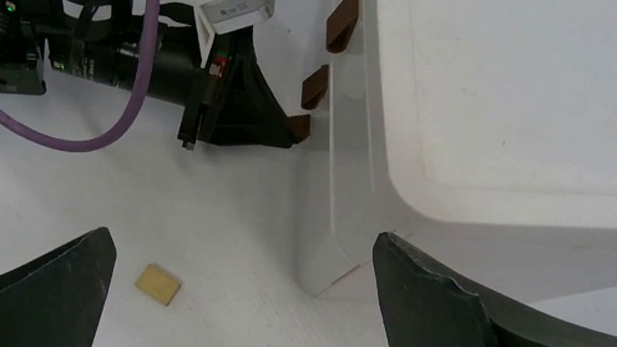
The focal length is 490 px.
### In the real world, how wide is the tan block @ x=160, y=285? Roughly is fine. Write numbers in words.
Thirty-three millimetres.

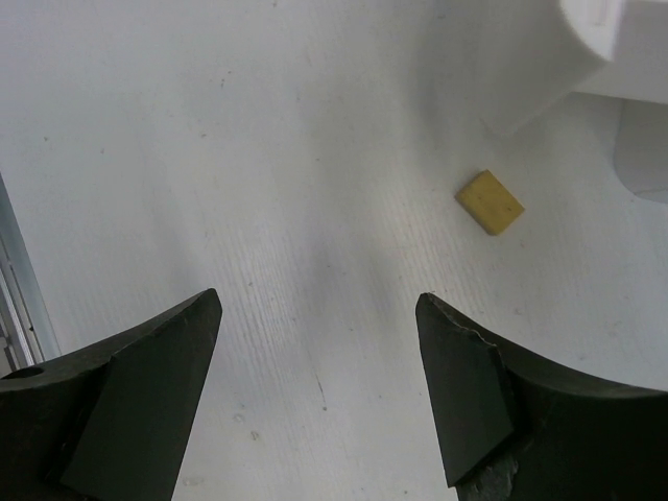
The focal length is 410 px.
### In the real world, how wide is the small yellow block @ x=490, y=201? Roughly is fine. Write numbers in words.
Twenty-four millimetres.

